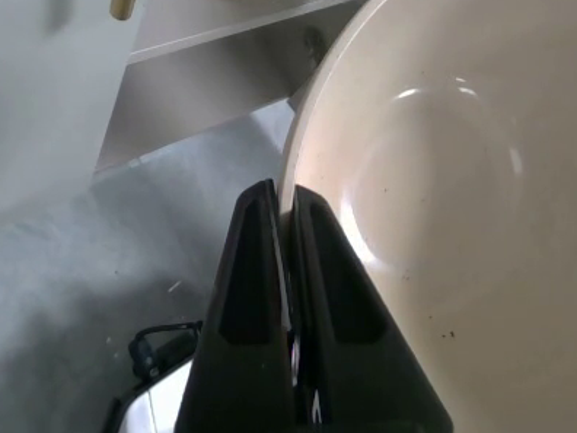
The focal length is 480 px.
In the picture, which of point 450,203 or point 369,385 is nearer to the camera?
point 369,385

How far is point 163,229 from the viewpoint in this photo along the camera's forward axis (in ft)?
2.484

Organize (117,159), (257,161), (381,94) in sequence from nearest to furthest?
1. (381,94)
2. (117,159)
3. (257,161)

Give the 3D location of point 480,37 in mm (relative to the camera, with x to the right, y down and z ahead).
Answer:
(59, -56, 153)

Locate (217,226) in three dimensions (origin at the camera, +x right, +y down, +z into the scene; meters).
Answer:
(-0.124, 0.017, 0.812)

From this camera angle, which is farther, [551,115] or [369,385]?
[551,115]

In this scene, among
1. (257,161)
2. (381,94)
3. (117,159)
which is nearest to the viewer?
(381,94)

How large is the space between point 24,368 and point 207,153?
0.437m

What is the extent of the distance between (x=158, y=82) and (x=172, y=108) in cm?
4.3

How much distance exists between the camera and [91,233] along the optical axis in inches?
27.24

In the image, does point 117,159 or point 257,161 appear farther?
point 257,161

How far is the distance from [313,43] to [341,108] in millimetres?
611

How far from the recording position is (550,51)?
15.8cm

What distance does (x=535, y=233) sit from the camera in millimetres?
179

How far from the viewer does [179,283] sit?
0.760 metres

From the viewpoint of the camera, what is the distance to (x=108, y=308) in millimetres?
693

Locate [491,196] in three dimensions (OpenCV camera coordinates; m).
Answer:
(0.073, -0.007, 0.178)

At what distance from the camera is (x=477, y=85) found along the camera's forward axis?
0.548 feet

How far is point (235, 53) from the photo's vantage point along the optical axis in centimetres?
76.5

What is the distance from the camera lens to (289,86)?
80.6 centimetres

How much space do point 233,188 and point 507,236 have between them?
68.3 centimetres

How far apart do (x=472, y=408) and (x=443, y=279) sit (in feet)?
0.145

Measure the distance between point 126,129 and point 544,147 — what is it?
583 millimetres
